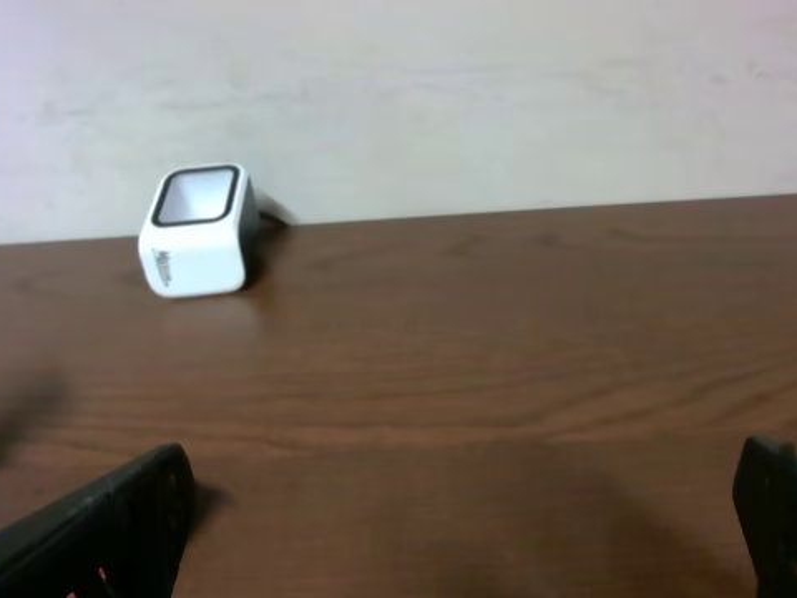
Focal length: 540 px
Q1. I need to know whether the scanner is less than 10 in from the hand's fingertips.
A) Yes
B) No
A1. B) No

